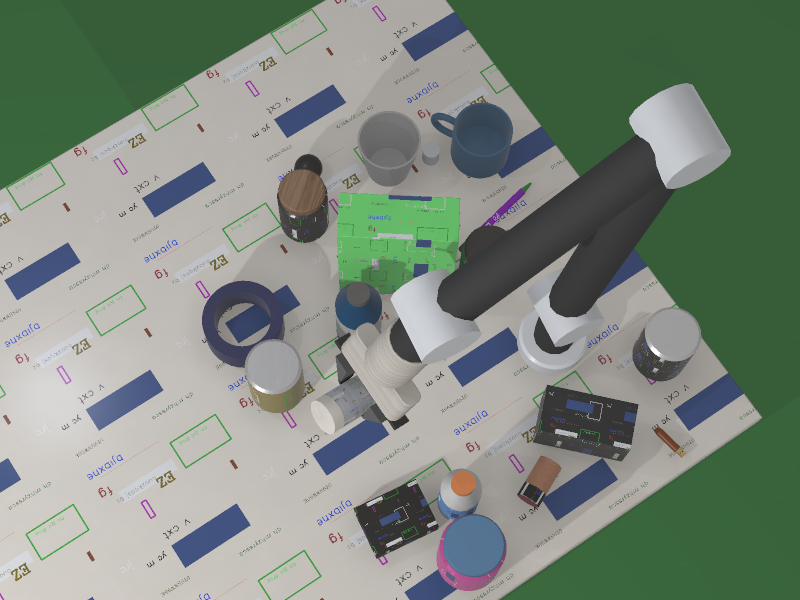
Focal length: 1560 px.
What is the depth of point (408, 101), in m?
2.25
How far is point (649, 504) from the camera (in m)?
2.95
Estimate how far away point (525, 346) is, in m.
2.10
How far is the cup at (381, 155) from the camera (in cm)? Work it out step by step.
True size ≈ 10.0 cm
Edges: (371, 178), (401, 113)
Size in the image = √((401 - 371)² + (178 - 113)²) = 72 px
Depth = focal length × true size / size in the image = 1560 × 10.0 / 72 = 216.7 cm
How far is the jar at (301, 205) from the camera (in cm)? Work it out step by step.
True size ≈ 6.6 cm
Edges: (278, 207), (327, 204)
Size in the image = √((327 - 278)² + (207 - 204)²) = 49 px
Depth = focal length × true size / size in the image = 1560 × 6.6 / 49 = 210.1 cm
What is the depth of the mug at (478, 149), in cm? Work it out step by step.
True size ≈ 10.2 cm
Edges: (467, 106), (485, 177)
Size in the image = √((485 - 467)² + (177 - 106)²) = 73 px
Depth = focal length × true size / size in the image = 1560 × 10.2 / 73 = 218.0 cm
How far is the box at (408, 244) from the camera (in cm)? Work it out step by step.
True size ≈ 15.1 cm
Edges: (337, 241), (457, 247)
Size in the image = √((457 - 337)² + (247 - 241)²) = 120 px
Depth = focal length × true size / size in the image = 1560 × 15.1 / 120 = 196.3 cm
